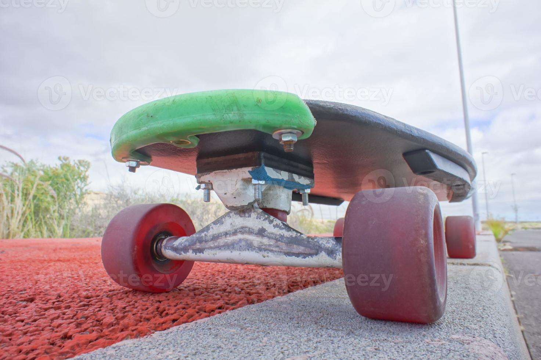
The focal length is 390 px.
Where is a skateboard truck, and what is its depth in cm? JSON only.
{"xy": [252, 243], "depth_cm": 24.9}
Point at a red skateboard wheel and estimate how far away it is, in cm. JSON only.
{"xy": [396, 255], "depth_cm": 18.8}
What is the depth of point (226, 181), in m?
0.273
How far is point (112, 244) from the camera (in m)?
0.275
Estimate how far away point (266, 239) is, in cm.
24.9
